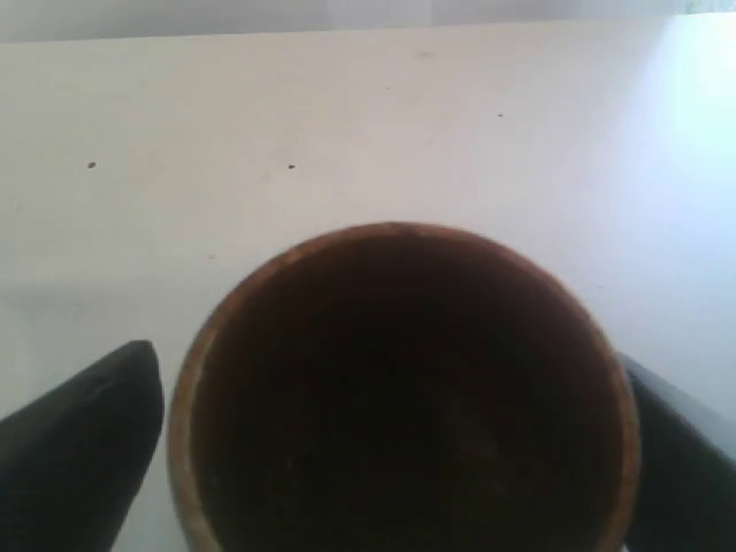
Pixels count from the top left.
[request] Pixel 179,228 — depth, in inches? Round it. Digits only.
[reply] 8
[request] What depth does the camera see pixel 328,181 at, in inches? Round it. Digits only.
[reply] 9
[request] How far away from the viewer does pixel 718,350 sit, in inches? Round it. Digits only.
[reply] 6
